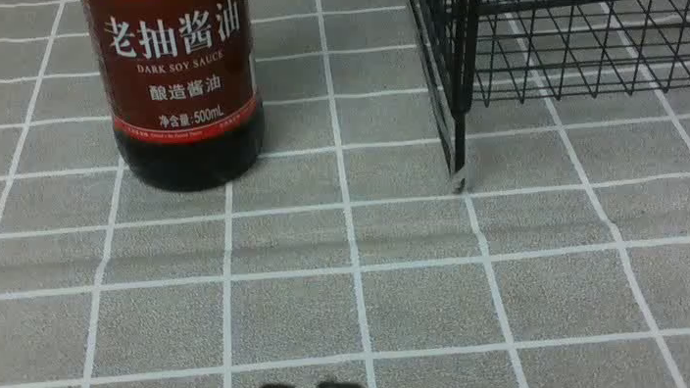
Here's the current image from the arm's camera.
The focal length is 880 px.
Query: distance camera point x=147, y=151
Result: 35.1 cm.
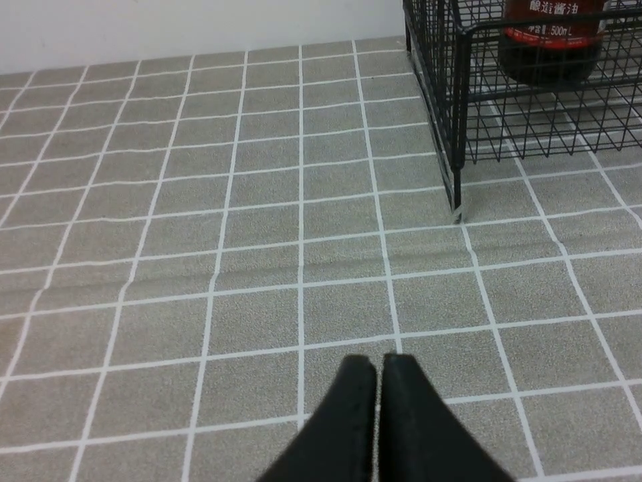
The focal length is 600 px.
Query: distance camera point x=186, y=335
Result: 31.1 cm.
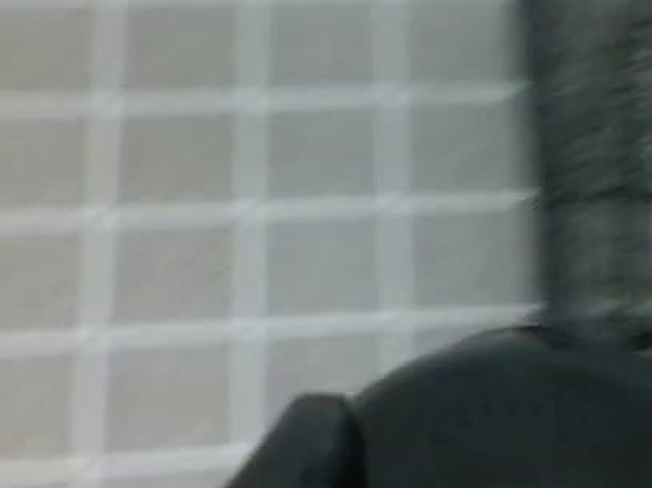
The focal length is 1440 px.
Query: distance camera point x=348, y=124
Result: 51.4 cm.
